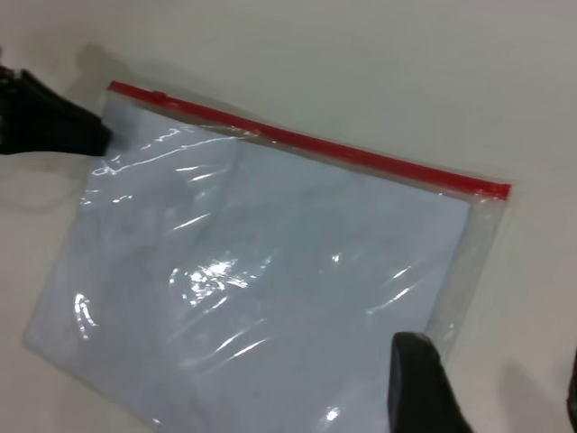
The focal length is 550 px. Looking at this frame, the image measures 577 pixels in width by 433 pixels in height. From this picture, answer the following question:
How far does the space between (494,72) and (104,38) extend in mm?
346

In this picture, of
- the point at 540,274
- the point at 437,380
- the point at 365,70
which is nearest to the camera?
the point at 437,380

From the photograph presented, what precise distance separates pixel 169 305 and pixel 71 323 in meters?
0.091

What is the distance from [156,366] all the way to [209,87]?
8.70 inches

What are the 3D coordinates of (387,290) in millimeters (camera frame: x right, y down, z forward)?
(66, 44, 348)

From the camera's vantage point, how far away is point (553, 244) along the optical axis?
1.052ft

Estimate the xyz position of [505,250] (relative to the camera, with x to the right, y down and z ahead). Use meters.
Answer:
(0.132, 0.017, 0.329)

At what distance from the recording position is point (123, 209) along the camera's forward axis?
0.445m

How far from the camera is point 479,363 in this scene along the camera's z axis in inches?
12.50

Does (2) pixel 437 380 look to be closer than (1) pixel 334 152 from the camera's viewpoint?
Yes

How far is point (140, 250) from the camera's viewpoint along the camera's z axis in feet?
1.402

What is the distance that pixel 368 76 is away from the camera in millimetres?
397

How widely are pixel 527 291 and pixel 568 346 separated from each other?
1.40 inches

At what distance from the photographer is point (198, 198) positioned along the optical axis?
41.9 cm

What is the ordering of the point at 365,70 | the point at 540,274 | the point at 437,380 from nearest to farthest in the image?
the point at 437,380
the point at 540,274
the point at 365,70

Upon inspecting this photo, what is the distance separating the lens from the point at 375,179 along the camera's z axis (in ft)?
1.215

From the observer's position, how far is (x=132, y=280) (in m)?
0.422

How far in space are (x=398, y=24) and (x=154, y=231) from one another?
0.239 m

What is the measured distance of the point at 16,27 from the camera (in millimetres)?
557

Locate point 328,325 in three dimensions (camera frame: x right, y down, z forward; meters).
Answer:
(0.029, 0.068, 0.356)

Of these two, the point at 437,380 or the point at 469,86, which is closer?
the point at 437,380

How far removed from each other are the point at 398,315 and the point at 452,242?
0.185 feet
